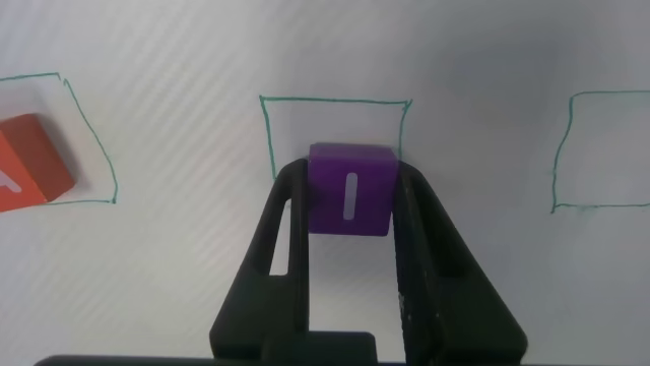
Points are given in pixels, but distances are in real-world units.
<question>How much is the distance from point x=648, y=119 to point x=499, y=127?</question>
<answer>0.06 m</answer>
<question>What is the distance between the camera and point x=194, y=191?</question>
<answer>0.13 m</answer>
<question>How far is point x=596, y=176 from me, looking through this camera?</question>
<answer>0.13 m</answer>
